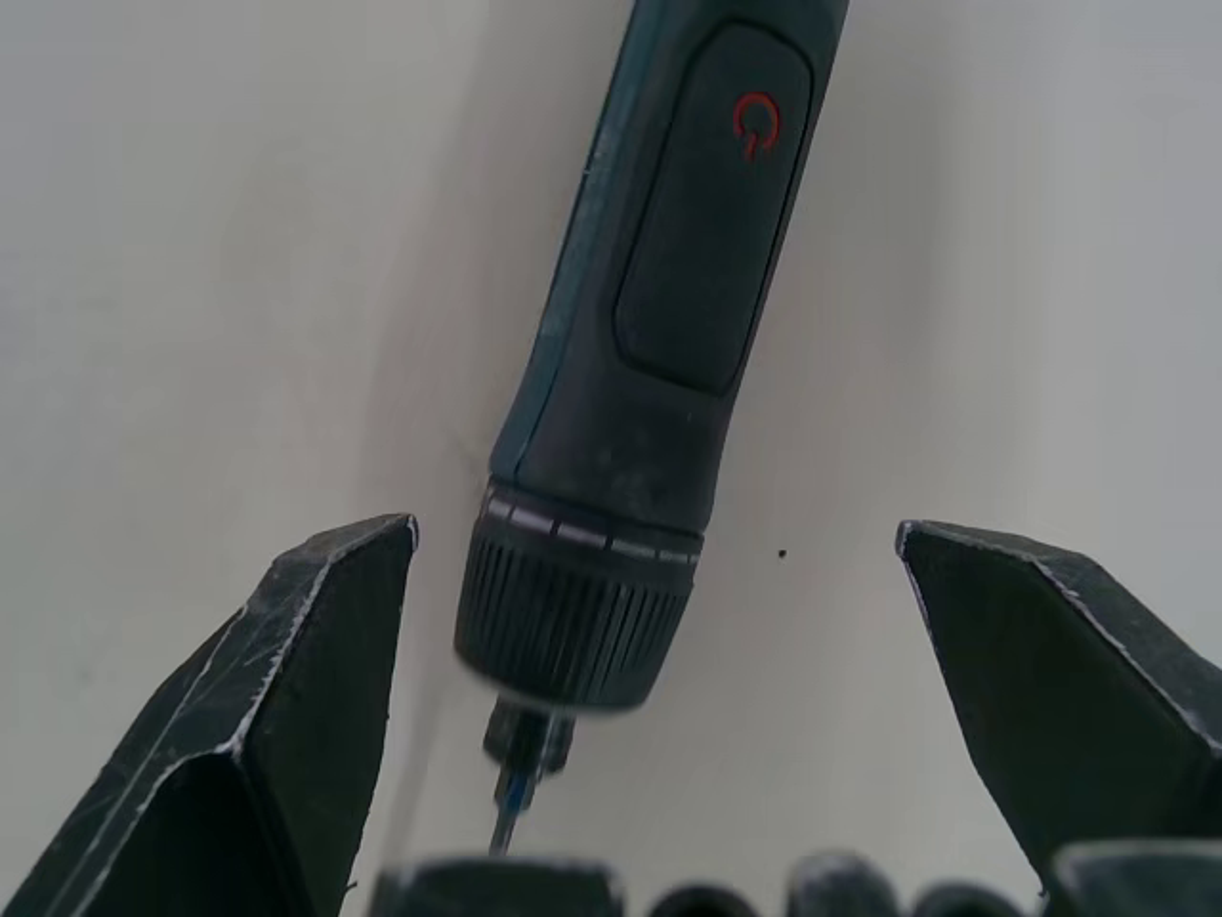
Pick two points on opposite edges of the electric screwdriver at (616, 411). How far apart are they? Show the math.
Physical size ≈ 3.3 cm
Opposite edges: (520, 385), (724, 440)
Size in the image = √((724 − 520)² + (440 − 385)²) = 211 px
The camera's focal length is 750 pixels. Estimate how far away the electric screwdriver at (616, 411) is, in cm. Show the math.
Depth = focal length × physical size / size in the image = 750 × 3.3 / 211 = 11.7 cm
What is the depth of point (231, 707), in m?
0.060
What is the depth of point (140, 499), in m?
0.128
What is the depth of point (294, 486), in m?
0.132
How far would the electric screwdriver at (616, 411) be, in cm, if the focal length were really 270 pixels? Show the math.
Depth = focal length × physical size / size in the image = 270 × 3.3 / 211 = 4.2 cm
